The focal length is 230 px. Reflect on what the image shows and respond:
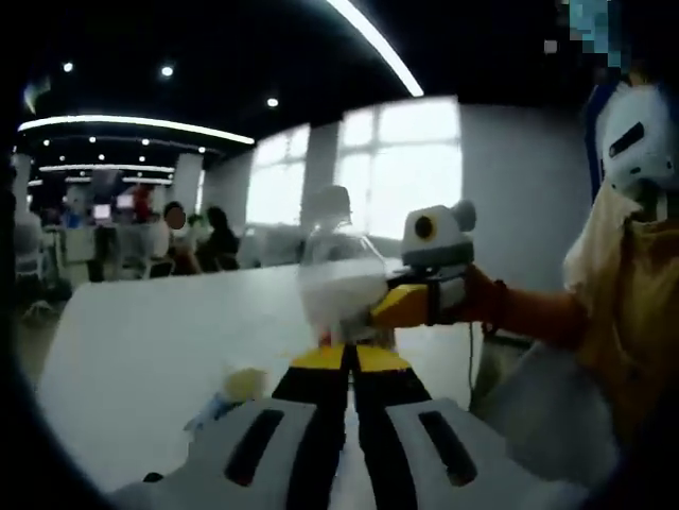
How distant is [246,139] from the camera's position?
11.755 feet

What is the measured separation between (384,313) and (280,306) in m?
0.715

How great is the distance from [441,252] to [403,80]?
2398 millimetres

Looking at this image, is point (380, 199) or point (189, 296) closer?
point (189, 296)

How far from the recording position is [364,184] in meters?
2.805

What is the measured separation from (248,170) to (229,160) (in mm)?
1189

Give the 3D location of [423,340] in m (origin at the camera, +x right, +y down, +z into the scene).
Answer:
(0.219, 0.264, 0.590)

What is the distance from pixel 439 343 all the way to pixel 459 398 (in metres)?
0.246

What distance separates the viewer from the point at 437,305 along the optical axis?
0.151 metres

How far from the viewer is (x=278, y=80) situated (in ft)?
7.678

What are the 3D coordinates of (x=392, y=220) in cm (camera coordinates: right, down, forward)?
(51.5, -33.7, 260.8)

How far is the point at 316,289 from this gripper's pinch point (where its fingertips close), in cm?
3.2

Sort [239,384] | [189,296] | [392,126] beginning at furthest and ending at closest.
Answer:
[392,126]
[189,296]
[239,384]

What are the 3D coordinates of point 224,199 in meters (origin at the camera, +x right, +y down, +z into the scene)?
(-3.192, -1.285, 5.091)

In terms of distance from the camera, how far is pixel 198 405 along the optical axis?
0.242 meters

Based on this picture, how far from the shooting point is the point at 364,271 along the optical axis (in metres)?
0.137

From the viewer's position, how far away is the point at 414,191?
2427 millimetres

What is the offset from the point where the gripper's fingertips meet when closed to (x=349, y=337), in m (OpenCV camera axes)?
(0.003, 0.003, 0.006)

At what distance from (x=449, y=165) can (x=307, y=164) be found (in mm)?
2180

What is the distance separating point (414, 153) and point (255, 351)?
100.67 inches

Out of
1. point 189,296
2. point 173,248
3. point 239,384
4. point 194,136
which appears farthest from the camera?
point 194,136

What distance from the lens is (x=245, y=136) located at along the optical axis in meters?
3.767

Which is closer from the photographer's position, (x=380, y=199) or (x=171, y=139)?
(x=380, y=199)

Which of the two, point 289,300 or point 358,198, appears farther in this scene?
point 358,198

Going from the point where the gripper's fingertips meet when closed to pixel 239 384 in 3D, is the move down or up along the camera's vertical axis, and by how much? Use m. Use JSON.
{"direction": "down", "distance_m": 0.162}

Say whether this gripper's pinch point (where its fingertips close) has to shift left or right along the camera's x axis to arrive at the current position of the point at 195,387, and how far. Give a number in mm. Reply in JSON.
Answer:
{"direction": "left", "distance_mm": 275}

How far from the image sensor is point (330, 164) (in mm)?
3109
